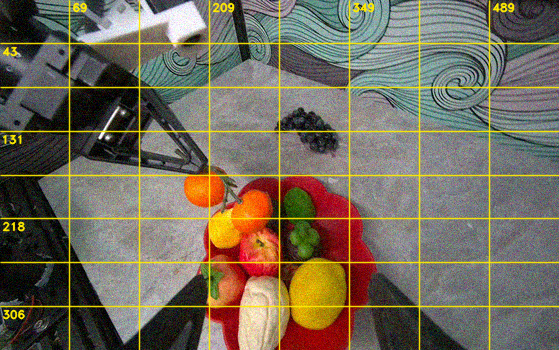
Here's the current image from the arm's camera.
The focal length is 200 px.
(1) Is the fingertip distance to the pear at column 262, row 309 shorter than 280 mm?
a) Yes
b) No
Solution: a
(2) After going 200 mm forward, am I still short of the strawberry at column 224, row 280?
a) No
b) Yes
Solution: a
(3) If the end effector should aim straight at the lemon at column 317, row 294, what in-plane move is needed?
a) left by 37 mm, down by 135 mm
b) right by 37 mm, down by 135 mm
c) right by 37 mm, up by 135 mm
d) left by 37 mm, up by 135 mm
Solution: b
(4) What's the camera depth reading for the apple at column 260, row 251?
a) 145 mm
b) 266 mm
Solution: b
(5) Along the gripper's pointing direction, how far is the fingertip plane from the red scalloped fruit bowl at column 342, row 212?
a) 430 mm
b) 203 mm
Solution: b
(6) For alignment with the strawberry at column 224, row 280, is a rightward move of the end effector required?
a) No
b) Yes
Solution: a
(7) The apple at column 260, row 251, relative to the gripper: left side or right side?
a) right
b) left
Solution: b
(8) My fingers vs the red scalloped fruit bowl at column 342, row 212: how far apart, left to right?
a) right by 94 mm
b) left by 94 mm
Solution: a
